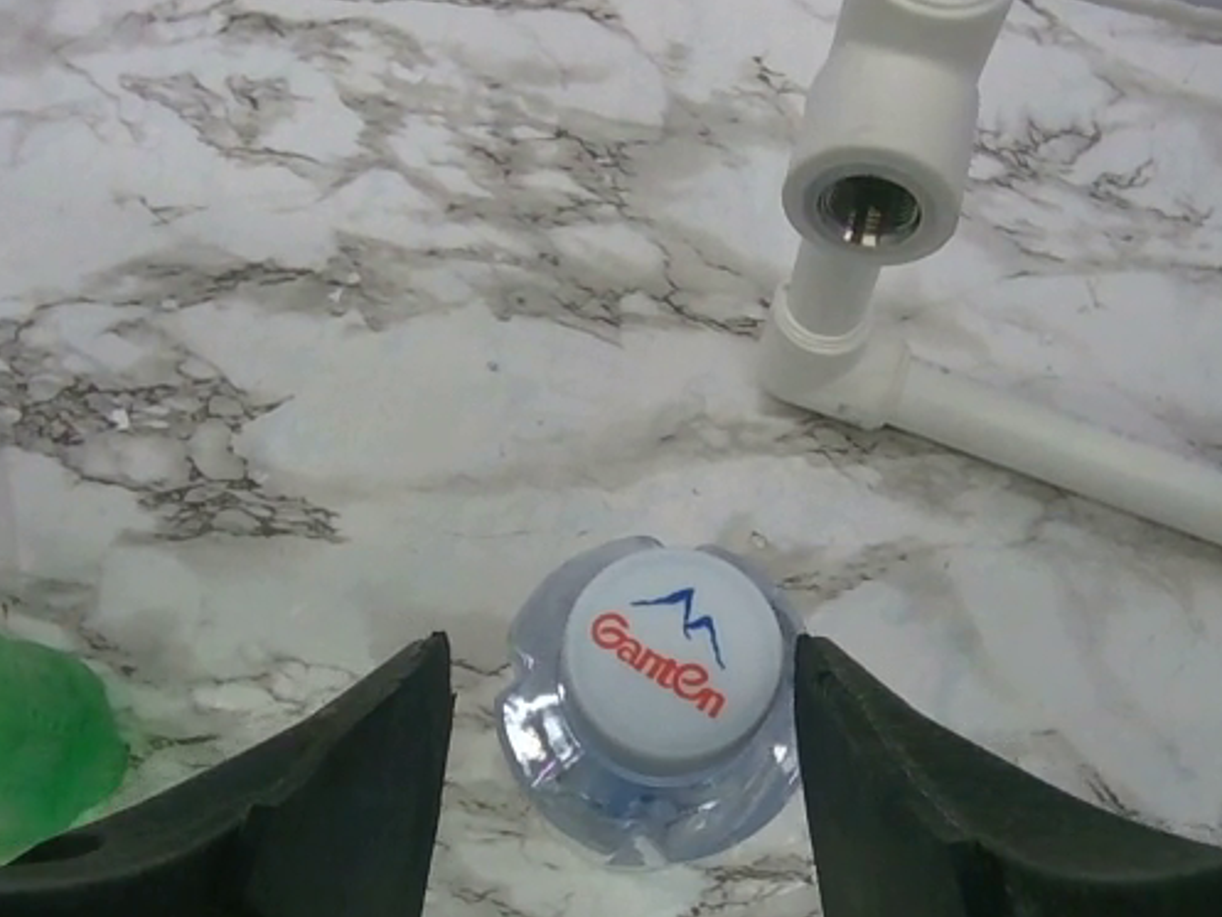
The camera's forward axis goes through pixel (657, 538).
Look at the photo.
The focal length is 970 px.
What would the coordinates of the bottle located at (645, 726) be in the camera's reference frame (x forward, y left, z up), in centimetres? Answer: (13.1, 0.2, -2.6)
